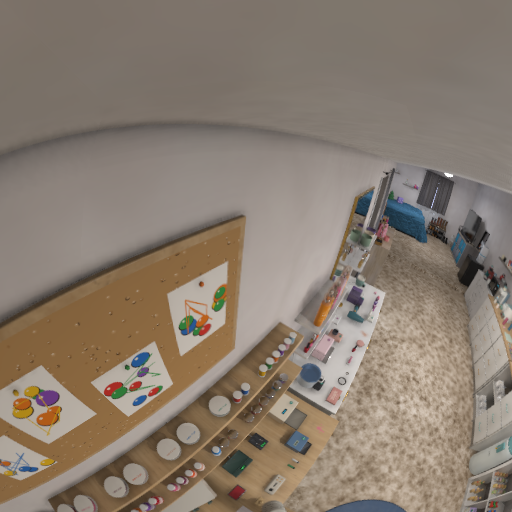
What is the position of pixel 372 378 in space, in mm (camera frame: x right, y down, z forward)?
(1394, 1466, 2131)

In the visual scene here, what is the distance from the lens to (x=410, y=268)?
4.471 m

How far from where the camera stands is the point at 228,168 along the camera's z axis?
0.322 metres

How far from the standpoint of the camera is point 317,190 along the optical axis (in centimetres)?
64.8

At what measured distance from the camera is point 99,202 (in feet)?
0.617

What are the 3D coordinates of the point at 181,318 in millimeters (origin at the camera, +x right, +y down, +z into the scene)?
(-126, 106, 352)

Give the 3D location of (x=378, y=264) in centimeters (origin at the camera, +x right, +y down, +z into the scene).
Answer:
(214.5, 14.9, 349.5)

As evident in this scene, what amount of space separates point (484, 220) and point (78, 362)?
8070 mm

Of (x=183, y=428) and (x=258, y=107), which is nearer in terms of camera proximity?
(x=258, y=107)

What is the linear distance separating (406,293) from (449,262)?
3251 mm

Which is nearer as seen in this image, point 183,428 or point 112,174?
point 112,174

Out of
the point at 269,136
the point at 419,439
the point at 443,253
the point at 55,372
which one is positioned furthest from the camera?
the point at 443,253

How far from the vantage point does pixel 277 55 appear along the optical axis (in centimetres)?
6.4

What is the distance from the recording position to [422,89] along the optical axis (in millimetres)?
68

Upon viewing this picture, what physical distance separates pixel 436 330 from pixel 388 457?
244.9cm

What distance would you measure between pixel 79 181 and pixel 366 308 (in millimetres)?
2436

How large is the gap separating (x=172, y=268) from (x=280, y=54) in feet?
0.925

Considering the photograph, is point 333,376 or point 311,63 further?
point 333,376

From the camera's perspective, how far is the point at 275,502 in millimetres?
486

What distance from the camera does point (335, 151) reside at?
64.7cm

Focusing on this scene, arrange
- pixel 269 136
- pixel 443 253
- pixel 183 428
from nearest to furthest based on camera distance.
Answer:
pixel 269 136, pixel 183 428, pixel 443 253

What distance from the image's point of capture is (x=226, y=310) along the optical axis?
0.467m

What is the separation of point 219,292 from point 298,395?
1351 mm
